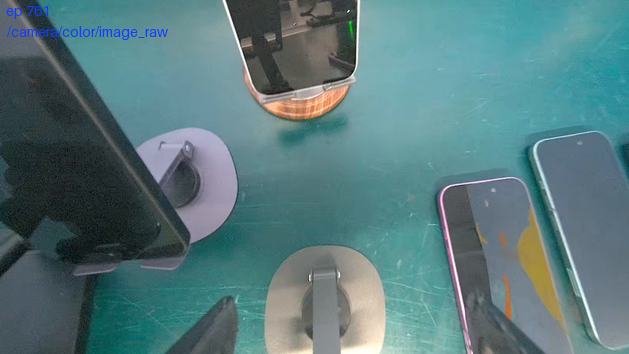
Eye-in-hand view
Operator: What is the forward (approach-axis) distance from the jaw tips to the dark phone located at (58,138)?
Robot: 2.5cm.
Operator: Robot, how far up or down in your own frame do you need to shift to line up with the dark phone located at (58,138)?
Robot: Looks like 5.1cm up.
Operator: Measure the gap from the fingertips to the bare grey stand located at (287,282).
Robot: Estimated at 10.7cm.
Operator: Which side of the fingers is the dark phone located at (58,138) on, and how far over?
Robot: For the dark phone located at (58,138): 10.1cm left.
